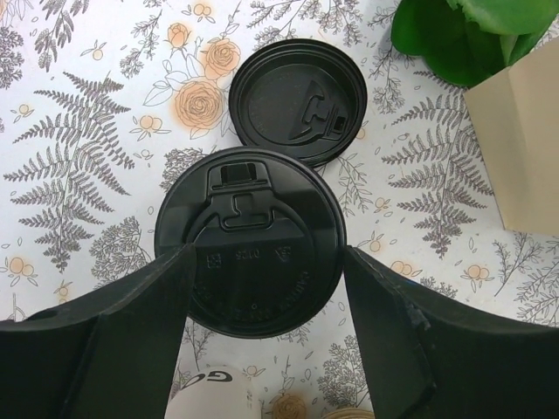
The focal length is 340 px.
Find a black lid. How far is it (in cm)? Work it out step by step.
Pixel: (298, 95)
Opposite edges: (234, 77), (361, 119)
Apparent span = sqrt((361 - 234)^2 + (119 - 77)^2) = 134 px
Actual span: about 9.2 cm
Distance = focal length * actual span / apparent span = 340 * 9.2 / 134 = 23.3 cm
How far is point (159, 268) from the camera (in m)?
0.11
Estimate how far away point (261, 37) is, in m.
0.27
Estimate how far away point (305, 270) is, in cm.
15.0
